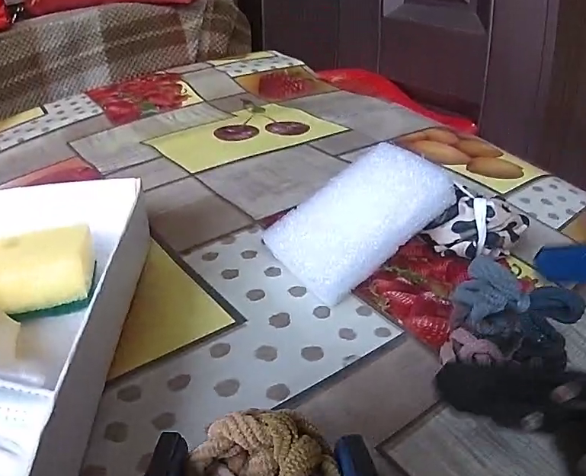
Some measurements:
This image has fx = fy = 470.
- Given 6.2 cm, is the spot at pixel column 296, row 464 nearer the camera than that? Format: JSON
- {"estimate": false}
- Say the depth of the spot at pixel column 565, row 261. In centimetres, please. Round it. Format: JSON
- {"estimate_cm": 19}
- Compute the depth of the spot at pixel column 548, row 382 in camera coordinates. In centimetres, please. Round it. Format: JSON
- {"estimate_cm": 11}
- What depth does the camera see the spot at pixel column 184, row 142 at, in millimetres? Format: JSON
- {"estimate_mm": 393}
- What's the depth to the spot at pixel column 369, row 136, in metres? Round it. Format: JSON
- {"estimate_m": 0.40}
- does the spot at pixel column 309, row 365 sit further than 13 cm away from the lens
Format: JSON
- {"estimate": true}
